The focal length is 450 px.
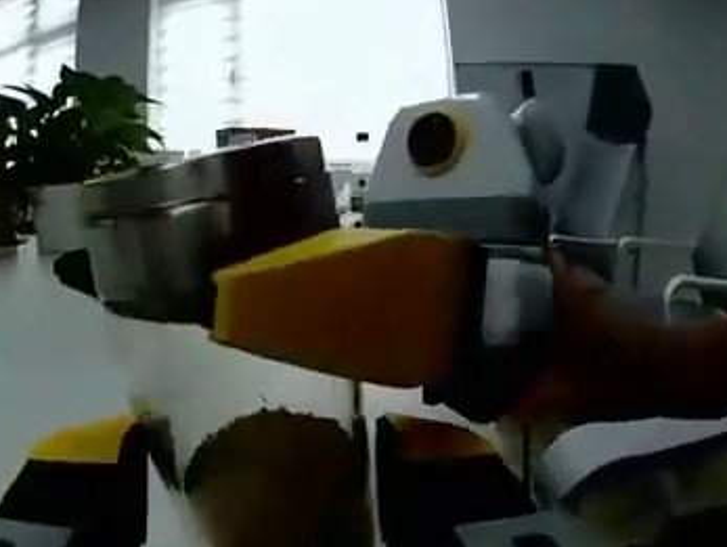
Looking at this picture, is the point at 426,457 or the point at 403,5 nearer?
the point at 426,457

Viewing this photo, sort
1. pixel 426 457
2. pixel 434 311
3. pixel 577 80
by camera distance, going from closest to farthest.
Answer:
pixel 434 311, pixel 426 457, pixel 577 80

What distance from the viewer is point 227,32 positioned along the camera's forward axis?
209.6cm

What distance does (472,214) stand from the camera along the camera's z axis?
160 millimetres

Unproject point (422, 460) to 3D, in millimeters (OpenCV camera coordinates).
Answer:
(15, 43, 95)

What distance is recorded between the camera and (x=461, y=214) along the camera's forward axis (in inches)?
6.37

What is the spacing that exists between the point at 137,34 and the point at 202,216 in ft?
9.118

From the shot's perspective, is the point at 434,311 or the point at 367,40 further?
the point at 367,40

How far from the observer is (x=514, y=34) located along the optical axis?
70.89 inches

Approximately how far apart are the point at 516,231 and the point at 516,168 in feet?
0.074

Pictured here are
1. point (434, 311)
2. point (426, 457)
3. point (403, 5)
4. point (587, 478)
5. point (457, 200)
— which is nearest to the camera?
point (434, 311)

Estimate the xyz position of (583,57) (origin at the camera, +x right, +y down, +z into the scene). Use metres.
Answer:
(1.120, -0.969, 1.756)

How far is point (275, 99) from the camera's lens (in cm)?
215.5

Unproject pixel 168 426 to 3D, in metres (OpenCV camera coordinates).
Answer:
(-0.040, 0.034, 0.083)

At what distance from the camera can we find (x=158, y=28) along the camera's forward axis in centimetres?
210.9

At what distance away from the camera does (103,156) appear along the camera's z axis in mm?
705

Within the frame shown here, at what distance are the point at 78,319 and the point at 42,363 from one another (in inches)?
4.43

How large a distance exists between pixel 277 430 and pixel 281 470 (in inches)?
0.41

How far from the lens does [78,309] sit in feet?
1.284

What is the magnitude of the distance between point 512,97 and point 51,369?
1.888 metres

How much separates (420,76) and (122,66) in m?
1.755

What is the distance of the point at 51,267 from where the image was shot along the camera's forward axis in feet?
1.895

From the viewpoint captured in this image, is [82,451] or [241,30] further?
[241,30]
